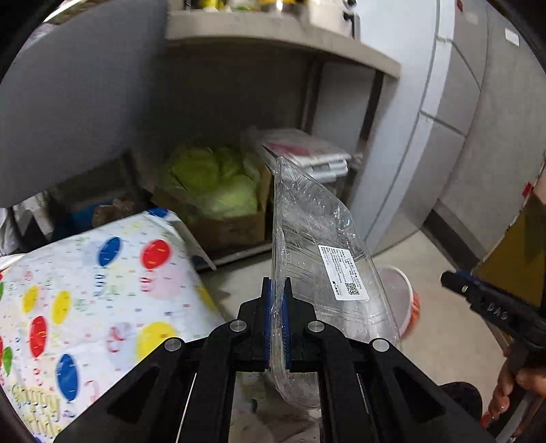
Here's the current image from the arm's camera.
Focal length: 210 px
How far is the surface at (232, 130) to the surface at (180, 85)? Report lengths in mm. 284 millimetres
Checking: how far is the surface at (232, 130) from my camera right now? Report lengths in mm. 749 millimetres
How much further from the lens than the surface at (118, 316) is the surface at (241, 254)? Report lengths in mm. 521 millimetres
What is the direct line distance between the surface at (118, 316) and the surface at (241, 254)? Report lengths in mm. 522 millimetres
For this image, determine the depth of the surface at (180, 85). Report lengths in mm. 535 millimetres
